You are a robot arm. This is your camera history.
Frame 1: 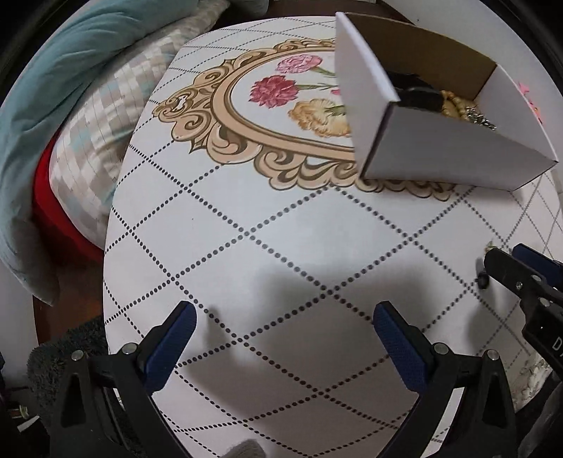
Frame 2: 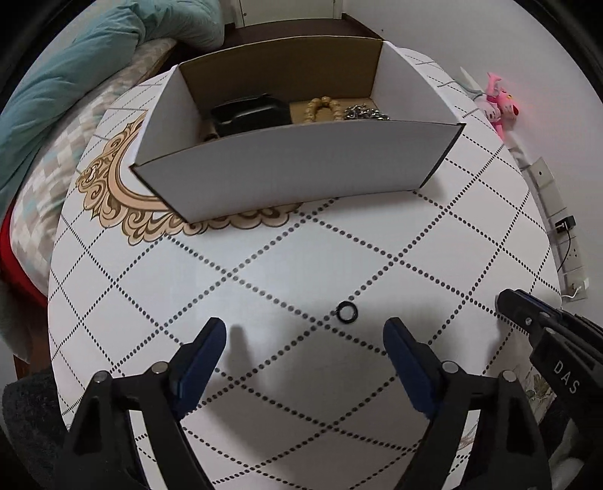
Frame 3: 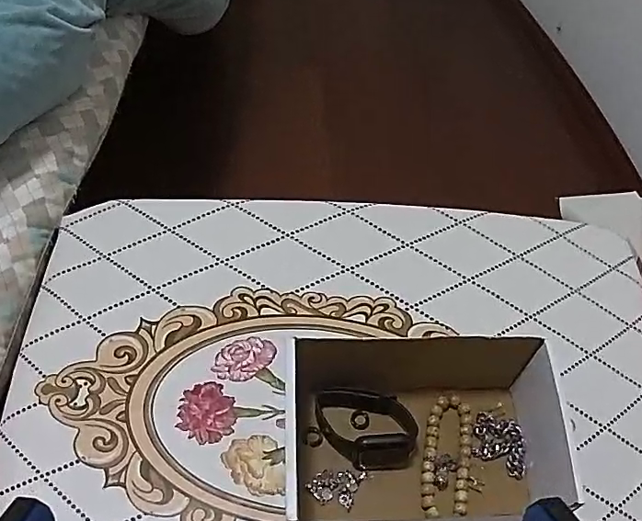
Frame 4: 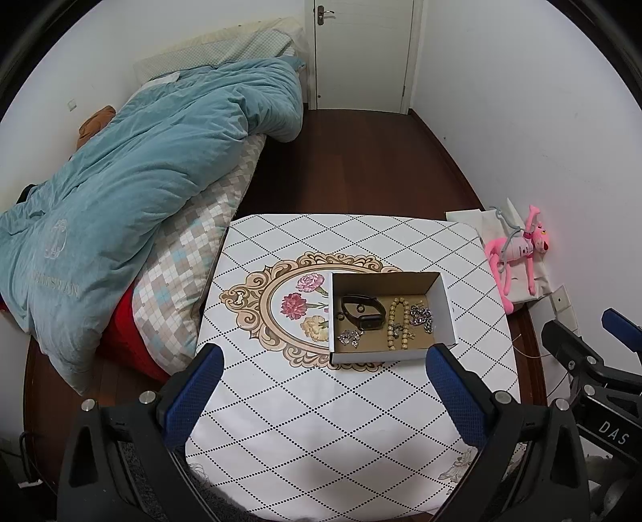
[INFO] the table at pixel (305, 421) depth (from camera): 12 inches
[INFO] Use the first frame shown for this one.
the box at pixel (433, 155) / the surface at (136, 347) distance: 7 inches
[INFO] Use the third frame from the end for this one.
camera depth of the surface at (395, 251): 6 inches
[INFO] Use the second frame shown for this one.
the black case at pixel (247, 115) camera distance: 5 inches
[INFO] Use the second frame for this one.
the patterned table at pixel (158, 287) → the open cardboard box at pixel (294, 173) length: 5 inches
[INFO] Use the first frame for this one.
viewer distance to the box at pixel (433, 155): 4 inches
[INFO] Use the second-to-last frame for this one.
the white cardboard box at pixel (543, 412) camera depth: 14 inches
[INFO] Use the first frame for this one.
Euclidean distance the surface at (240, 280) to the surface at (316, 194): 3 inches
